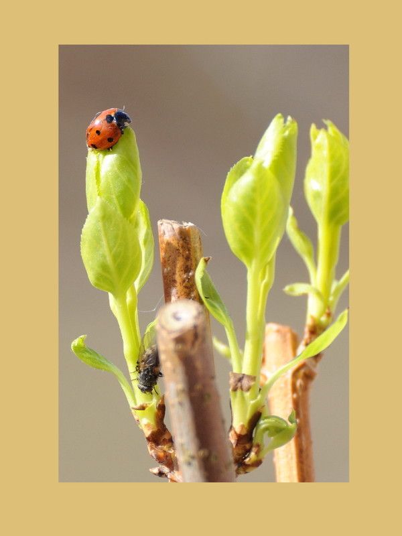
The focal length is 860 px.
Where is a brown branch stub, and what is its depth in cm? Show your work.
Location: (193, 393)
Edge pixels: (177, 301), (209, 480)
Size in pixels = sqrt((209 - 177)**2 + (480 - 301)**2) = 182 px
True size ~ 2.1 cm
Distance = focal length * true size / size in pixels = 860 * 2.1 / 182 = 9.9 cm
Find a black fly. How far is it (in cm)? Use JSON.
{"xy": [148, 369], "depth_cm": 12.3}
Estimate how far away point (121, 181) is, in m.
0.12
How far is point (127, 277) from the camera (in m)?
0.12
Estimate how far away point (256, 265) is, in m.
0.12
